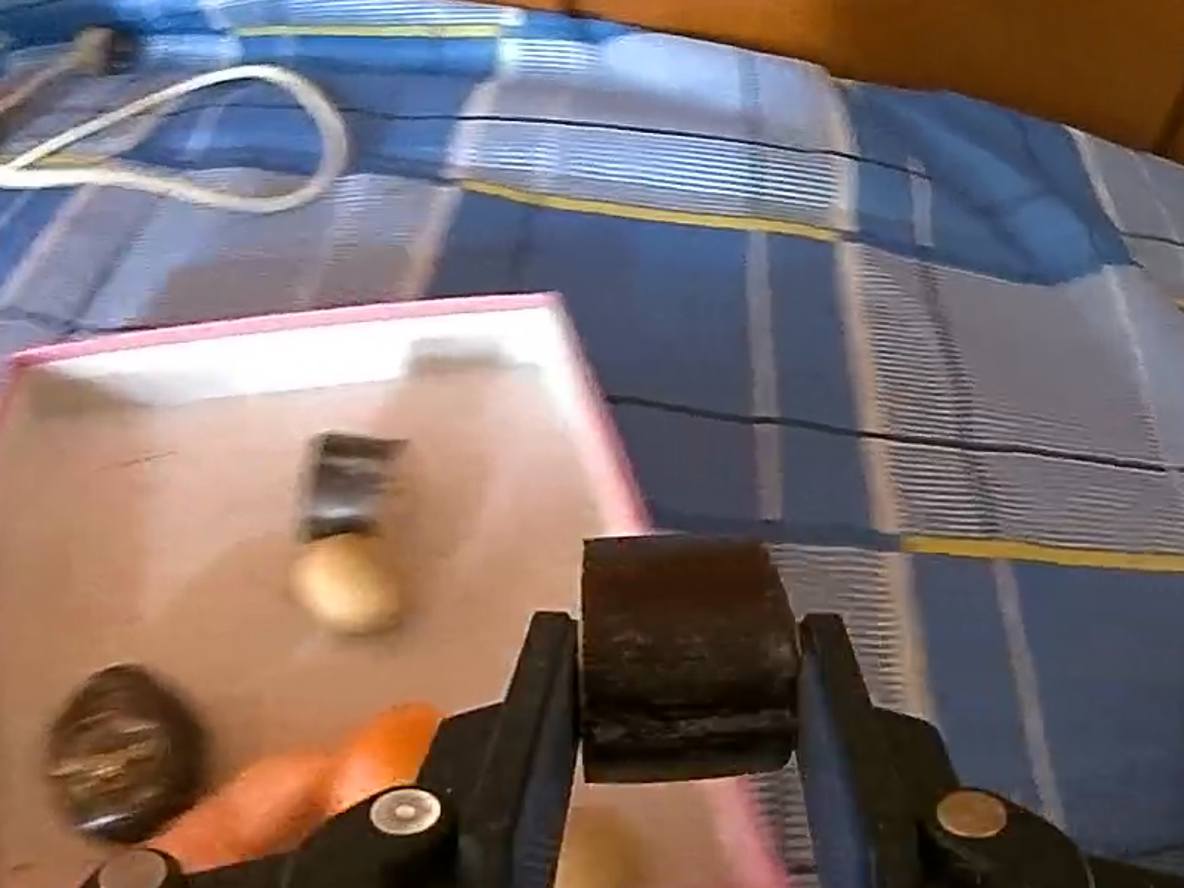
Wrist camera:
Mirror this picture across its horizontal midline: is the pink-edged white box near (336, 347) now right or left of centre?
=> left
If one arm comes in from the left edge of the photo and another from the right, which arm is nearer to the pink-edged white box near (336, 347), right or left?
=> left
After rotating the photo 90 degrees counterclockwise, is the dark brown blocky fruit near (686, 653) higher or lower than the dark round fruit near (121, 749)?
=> higher
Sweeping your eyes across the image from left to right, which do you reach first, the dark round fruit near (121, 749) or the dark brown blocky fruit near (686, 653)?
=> the dark round fruit
